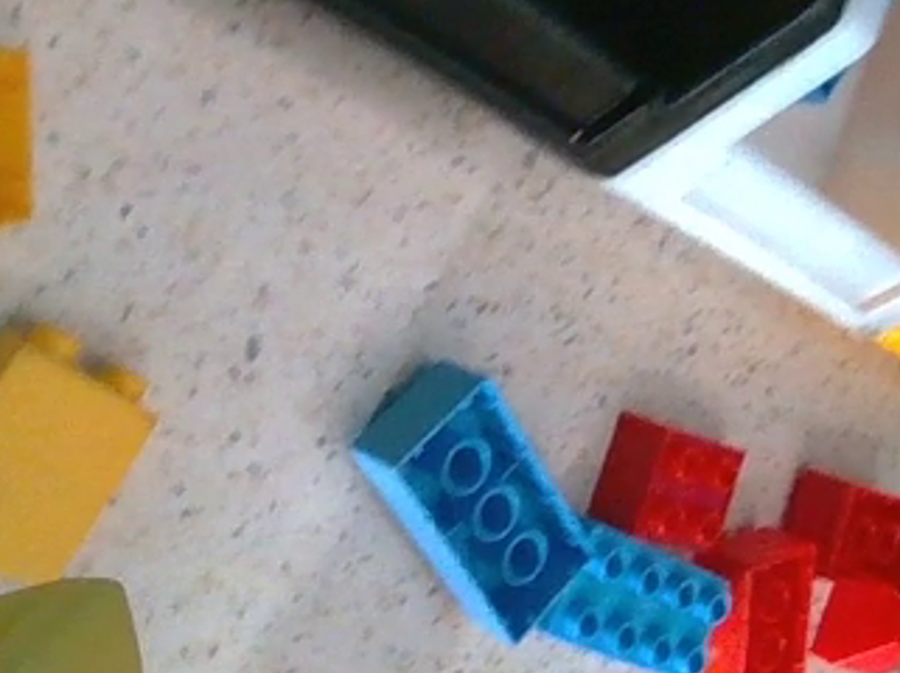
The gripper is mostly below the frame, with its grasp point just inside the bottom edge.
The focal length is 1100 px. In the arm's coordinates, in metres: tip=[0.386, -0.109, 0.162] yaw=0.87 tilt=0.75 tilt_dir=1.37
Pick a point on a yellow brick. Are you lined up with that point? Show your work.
Yellow brick: pixel (37, 441)
Where the gripper would land if lowered straight down: (50, 351)
Gap right in the image ≈ -0.003 m
Gap up in the image ≈ -0.016 m
Image right, in the arm's axes = (cos(yaw), sin(yaw)) = (cos(0.87), sin(0.87)) = (0.645, 0.764)
Image up, in the arm's axes = (-sin(yaw), cos(yaw)) = (-0.764, 0.645)
Move = gap right × image right + gap up × image up = -0.003 × (0.645, 0.764) + (-0.016) × (-0.764, 0.645) = (0.010, -0.013) m
Goal = tip + move = (0.386, -0.109) + (0.010, -0.013) = (0.396, -0.122) m
Distance to move = √(0.010² + (-0.013)²) = 0.016 m
Lined up (within 0.02 m)? 0.016 < 0.02, so yes
